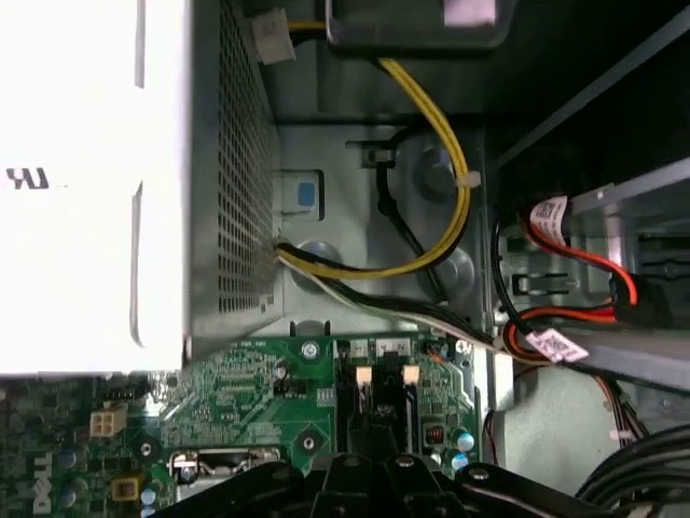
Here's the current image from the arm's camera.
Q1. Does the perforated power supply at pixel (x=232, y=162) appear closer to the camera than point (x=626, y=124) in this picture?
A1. Yes.

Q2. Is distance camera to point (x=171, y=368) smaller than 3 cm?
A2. No.

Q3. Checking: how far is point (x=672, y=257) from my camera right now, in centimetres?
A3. 22.1 cm.

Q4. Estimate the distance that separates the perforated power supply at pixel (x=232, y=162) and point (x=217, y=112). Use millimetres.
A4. 16 mm.

